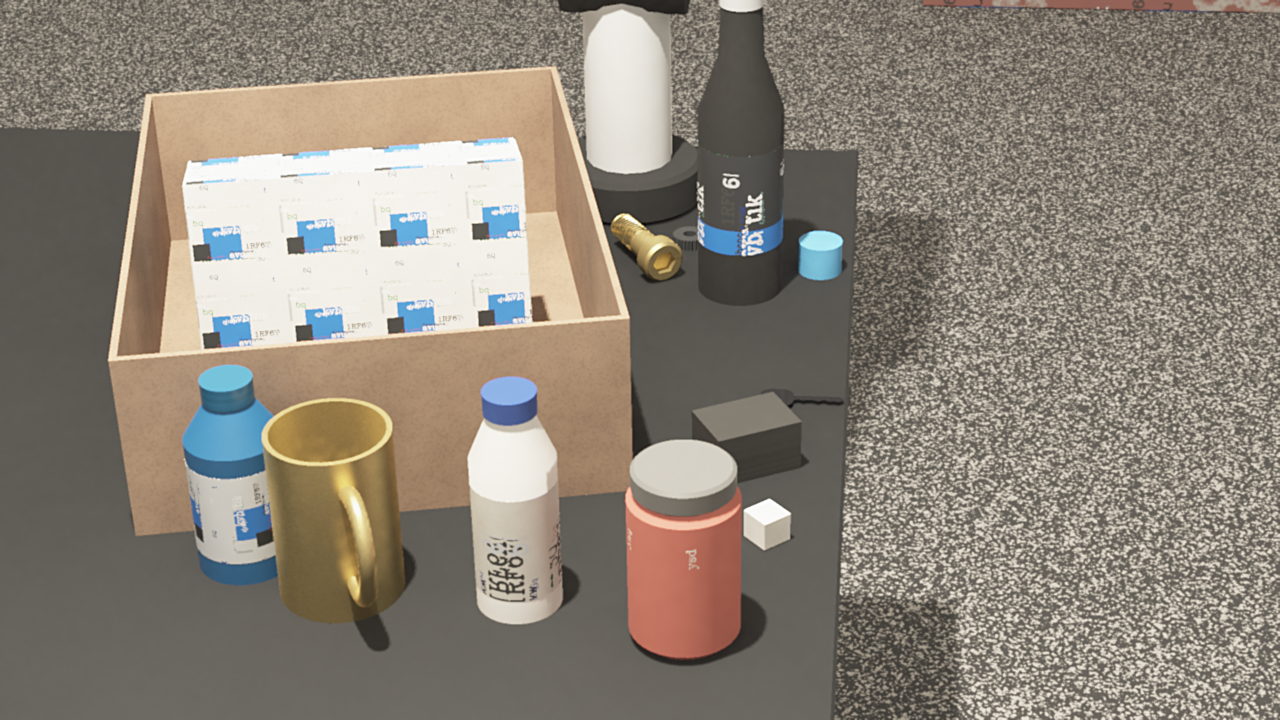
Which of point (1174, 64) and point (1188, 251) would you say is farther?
point (1174, 64)

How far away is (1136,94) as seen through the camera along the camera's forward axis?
11.990 ft

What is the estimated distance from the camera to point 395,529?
1226mm

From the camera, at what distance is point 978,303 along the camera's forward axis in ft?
9.90

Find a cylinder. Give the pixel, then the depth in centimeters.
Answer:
[820, 255], 157.0 centimeters

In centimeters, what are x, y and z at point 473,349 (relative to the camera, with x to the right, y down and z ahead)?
(-9.7, -0.6, 127.6)

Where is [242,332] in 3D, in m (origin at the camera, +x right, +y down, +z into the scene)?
(-0.254, -0.018, 1.398)

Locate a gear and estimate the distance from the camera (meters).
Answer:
[686,238], 1.623 meters

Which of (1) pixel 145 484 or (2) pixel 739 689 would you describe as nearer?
(2) pixel 739 689

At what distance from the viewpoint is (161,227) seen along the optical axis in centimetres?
157.9

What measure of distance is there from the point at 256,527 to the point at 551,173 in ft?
1.66

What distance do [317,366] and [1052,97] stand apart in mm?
2576

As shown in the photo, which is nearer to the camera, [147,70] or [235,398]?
[235,398]

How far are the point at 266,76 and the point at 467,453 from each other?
2.60m

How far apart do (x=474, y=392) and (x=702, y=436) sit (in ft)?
0.49

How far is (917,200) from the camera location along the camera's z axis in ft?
10.86

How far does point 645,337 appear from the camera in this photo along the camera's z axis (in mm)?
1509

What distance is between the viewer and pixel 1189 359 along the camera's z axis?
2873 mm

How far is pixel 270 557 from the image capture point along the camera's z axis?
125.7 cm
